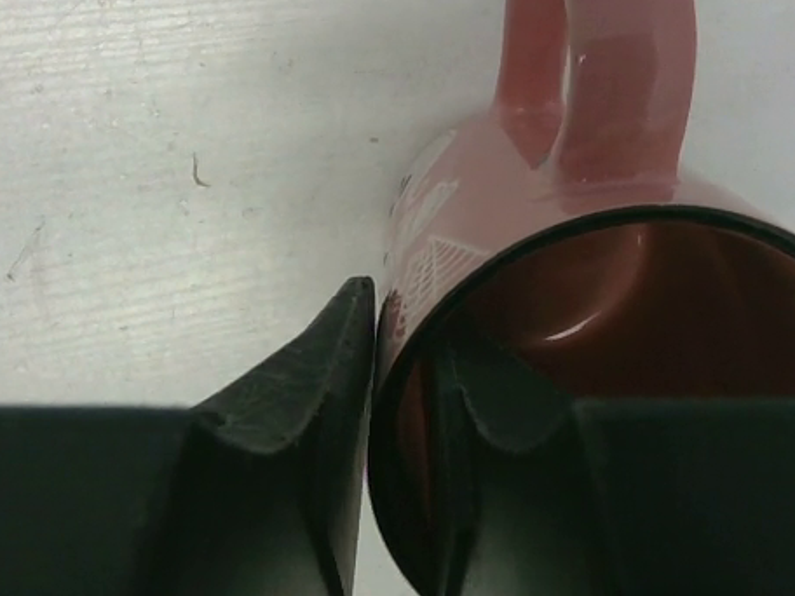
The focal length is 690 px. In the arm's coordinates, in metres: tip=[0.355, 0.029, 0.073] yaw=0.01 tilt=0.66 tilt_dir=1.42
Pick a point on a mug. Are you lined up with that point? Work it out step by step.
Mug: pixel (550, 229)
Going straight down, the gripper lands at: (396, 296)
Offset right in the image ≈ 0.018 m
Offset up in the image ≈ 0.027 m
Image right, in the arm's axes = (cos(yaw), sin(yaw)) = (cos(0.01), sin(0.01)) = (1.000, 0.010)
Image up, in the arm's axes = (-sin(yaw), cos(yaw)) = (-0.010, 1.000)
Move = offset right * image right + offset up * image up = 0.018 * (1.000, 0.010) + 0.027 * (-0.010, 1.000) = (0.018, 0.027) m
Goal = tip + move = (0.355, 0.029) + (0.018, 0.027) = (0.373, 0.056) m
Length of the move = sqrt(0.018^2 + 0.027^2) = 0.032 m
Lined up (within 0.02 m)? 0.032 >= 0.02, so no
